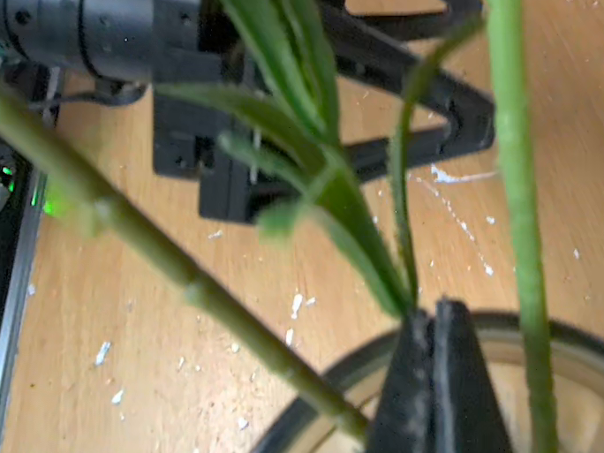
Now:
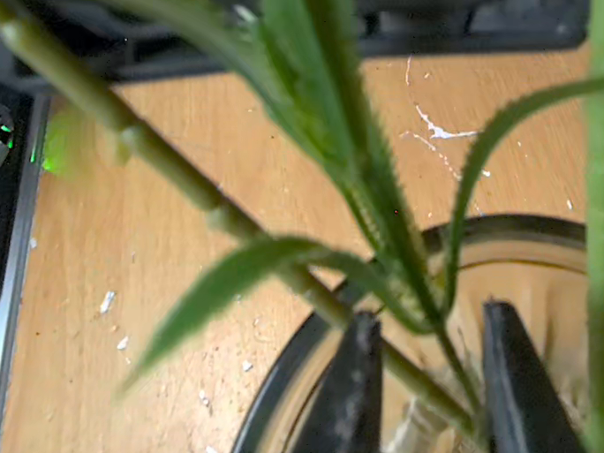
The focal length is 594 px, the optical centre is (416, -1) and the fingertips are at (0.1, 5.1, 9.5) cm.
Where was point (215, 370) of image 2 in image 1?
[210, 427]
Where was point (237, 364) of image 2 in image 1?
[233, 421]
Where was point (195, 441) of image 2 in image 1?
out of view
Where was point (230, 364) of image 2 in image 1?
[225, 421]
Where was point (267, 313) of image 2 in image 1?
[264, 368]
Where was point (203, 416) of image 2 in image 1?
out of view
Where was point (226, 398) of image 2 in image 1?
out of view
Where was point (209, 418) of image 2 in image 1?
out of view
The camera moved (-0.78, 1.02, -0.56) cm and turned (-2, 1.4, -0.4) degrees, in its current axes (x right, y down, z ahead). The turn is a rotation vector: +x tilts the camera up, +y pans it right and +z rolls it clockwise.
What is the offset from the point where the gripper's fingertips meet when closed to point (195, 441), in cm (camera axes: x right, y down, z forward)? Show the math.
Match in image 1: out of view, so can't triangulate
Depth ≈ 28.9 cm
Right of the camera ≈ -10.8 cm
Down from the camera ≈ 20.1 cm
Offset = (right, down, depth) - fingertips = (-10.8, 20.1, 28.9) - (0.1, 5.1, 9.5) = (-10.9, 15.0, 19.4) cm
Between the fingers? no
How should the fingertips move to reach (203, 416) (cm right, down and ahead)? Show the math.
Match in image 1: out of view, so can't triangulate
Depth ≈ 29.5 cm
Right of the camera ≈ -10.6 cm
Down from the camera ≈ 19.4 cm
Offset = (right, down, depth) - fingertips = (-10.6, 19.4, 29.5) - (0.1, 5.1, 9.5) = (-10.7, 14.3, 20.0) cm
Between the fingers? no
